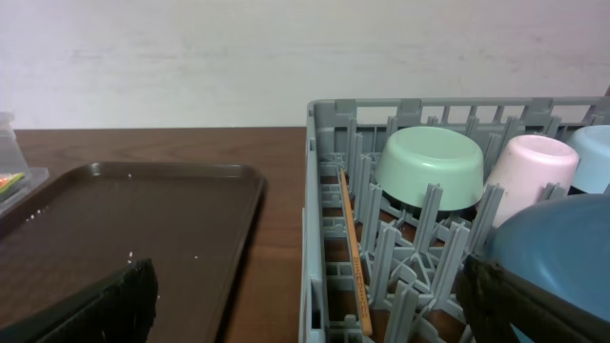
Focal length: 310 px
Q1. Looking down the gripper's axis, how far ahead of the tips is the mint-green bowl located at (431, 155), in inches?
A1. 8.4 inches more.

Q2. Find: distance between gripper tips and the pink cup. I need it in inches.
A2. It measures 11.2 inches.

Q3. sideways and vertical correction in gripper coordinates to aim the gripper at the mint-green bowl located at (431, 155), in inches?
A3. You'd move 5.0 inches to the right and 1.7 inches down.

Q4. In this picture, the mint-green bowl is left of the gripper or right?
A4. Right, as far as I can tell.

